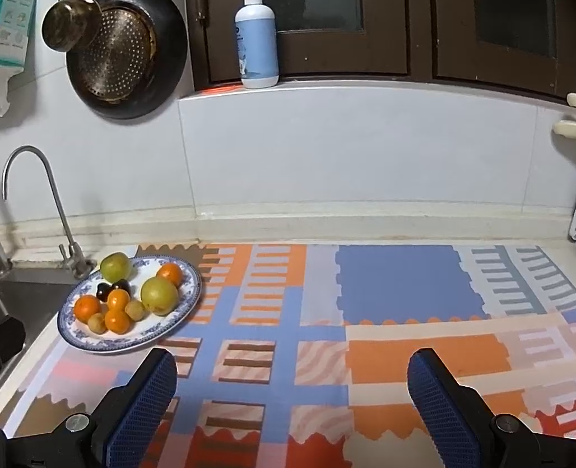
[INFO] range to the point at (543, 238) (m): 0.526
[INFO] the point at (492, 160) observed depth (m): 0.495
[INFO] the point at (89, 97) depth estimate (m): 0.468
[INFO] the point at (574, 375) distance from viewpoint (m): 0.262
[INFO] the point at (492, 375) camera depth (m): 0.293
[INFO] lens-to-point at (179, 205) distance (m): 0.589
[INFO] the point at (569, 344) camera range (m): 0.303
